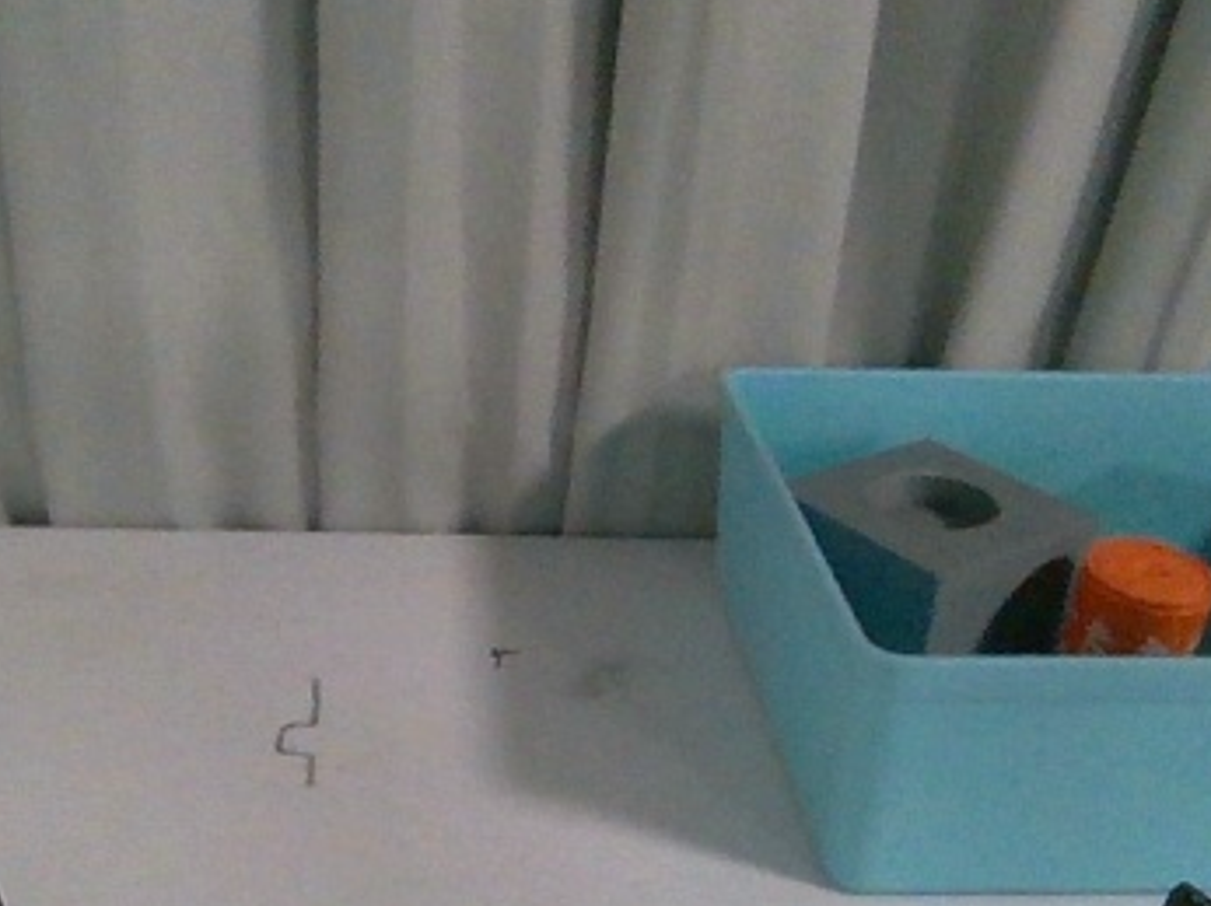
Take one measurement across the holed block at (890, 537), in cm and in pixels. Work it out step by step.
True size ≈ 10.8 cm
Endpoints: (798, 501), (1062, 604)
Size in the image = √((1062 - 798)² + (604 - 501)²) = 283 px
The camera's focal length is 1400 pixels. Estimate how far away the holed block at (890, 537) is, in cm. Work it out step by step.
Distance from the camera = focal length · true size / size in the image = 1400 · 10.8 / 283 = 53.4 cm
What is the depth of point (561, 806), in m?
0.522
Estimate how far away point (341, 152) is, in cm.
57.4
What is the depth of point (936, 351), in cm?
64.2
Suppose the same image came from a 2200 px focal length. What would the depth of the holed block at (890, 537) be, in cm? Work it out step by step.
Distance from the camera = focal length · true size / size in the image = 2200 · 10.8 / 283 = 84.0 cm
